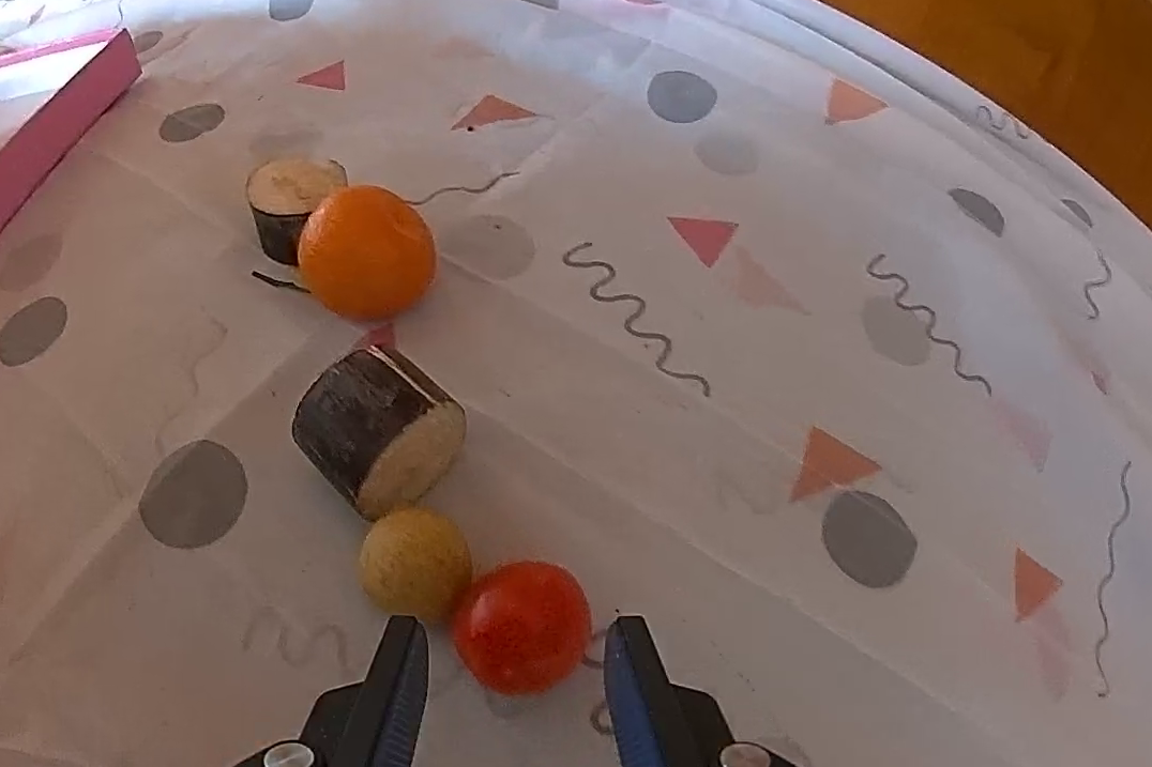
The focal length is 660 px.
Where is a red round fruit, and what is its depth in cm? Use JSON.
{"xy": [519, 627], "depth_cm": 13.2}
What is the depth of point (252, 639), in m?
0.145
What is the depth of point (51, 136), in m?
0.216
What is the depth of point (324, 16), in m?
0.278
